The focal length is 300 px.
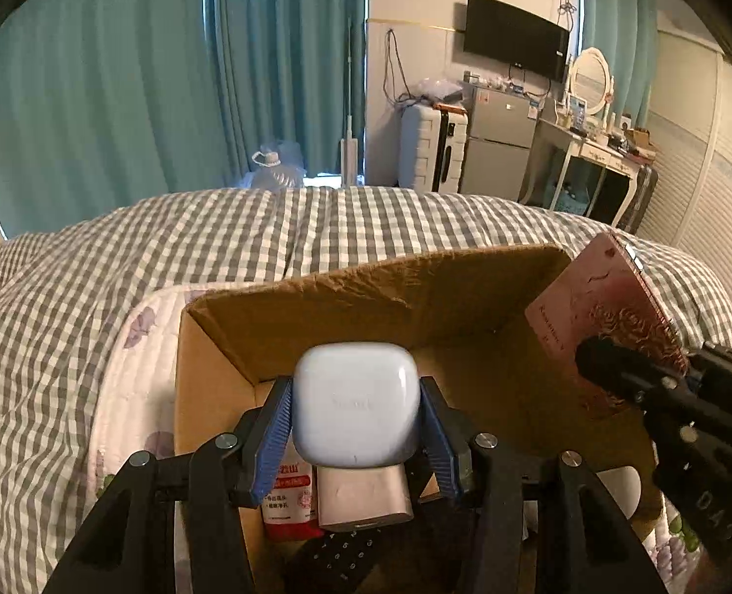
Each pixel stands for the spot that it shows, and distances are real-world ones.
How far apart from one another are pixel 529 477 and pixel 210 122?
6.582 ft

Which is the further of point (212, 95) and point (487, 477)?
point (212, 95)

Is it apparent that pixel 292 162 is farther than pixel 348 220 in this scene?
Yes

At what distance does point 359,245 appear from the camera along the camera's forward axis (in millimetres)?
303

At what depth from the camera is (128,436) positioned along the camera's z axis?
0.497 ft

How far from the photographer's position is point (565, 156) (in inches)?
53.24

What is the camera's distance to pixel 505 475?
0.200 feet

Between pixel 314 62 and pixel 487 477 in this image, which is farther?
pixel 314 62

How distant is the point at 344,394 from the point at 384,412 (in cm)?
1.5

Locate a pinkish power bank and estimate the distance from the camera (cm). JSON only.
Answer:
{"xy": [363, 503], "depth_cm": 13.1}

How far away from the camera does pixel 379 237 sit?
313 millimetres

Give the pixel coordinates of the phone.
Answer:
(597, 314)

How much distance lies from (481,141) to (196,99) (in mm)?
1574

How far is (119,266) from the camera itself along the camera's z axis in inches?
9.83

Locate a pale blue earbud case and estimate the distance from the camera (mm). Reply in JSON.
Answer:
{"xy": [356, 404], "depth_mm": 97}

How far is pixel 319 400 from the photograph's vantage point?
9.8 cm

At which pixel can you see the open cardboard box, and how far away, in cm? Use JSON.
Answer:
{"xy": [366, 290], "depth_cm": 15.4}

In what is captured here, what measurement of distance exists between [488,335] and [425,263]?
0.416ft

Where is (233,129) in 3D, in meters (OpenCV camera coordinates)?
(-0.853, -1.112, 1.630)

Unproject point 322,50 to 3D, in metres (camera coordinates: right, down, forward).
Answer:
(-0.245, -1.513, 1.373)

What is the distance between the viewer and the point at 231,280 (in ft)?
0.87

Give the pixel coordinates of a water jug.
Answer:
[275, 167]

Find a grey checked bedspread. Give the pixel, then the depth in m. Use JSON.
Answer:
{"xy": [120, 265], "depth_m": 0.251}
